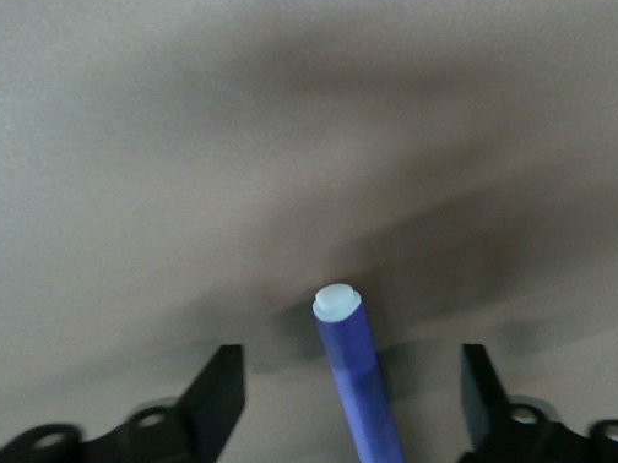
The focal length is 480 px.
Operator: Give the straight-line distance between the purple pen at (x=361, y=381) and the tool tip. In inches, please. Just the number.
Robot: 0.5
